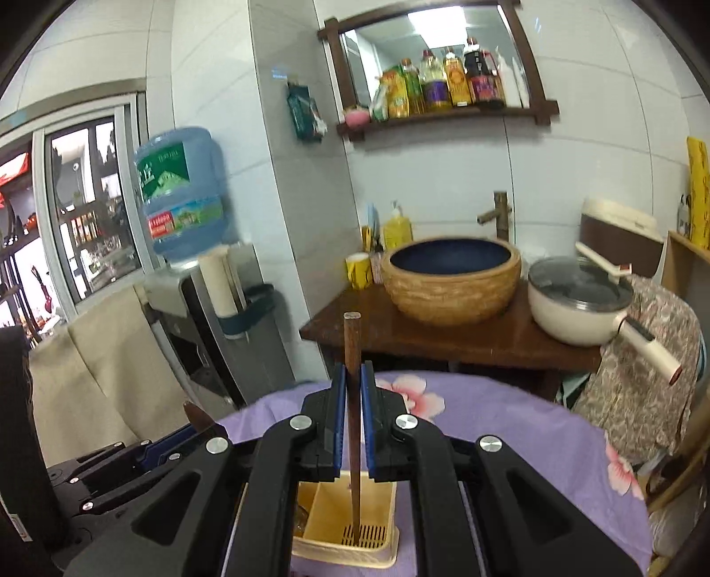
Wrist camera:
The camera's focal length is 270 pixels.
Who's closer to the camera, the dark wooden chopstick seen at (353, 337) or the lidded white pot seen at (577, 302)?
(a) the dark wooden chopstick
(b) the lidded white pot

a

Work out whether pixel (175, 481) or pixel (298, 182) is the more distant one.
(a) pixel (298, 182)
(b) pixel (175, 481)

a

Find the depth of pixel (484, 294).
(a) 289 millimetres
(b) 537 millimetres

b

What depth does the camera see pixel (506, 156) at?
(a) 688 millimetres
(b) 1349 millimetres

a

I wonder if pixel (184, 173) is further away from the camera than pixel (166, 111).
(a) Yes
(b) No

b

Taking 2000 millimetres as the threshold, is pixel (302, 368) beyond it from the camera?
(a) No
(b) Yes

a

